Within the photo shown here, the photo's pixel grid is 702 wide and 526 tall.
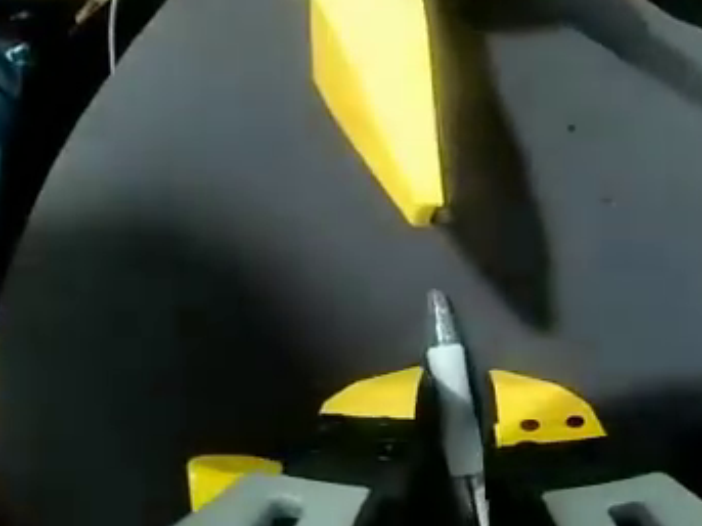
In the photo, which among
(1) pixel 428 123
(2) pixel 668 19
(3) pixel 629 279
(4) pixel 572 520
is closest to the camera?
(4) pixel 572 520

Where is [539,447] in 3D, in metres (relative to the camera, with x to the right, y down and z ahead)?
(0.033, 0.038, 0.074)

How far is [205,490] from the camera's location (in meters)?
0.11

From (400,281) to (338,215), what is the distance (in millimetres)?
30

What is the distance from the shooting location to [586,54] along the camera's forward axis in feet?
0.49

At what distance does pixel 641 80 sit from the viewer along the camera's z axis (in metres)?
0.14

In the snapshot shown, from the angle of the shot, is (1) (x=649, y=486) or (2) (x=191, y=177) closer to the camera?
(1) (x=649, y=486)

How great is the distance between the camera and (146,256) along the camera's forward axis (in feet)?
0.51

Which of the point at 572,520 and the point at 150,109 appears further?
the point at 150,109

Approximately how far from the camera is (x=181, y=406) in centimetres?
14.0

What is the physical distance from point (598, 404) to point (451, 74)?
134mm

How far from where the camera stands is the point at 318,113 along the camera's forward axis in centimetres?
15.9

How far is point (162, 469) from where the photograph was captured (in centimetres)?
13.5

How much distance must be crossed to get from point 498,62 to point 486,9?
0.03 m

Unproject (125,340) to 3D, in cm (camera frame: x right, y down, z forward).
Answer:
(-8.6, 3.3, 14.8)

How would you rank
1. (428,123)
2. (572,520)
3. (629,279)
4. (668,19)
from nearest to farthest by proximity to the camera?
(572,520)
(428,123)
(629,279)
(668,19)

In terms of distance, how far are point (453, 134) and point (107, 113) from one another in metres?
0.16

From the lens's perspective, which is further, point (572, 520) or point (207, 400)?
point (207, 400)

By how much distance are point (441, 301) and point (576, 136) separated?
8.2 centimetres

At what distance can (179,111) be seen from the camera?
0.17 metres

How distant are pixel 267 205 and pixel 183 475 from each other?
0.10 meters

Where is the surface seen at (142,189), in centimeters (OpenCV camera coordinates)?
(-8.7, -2.5, 16.3)

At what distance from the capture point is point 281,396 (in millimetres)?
136
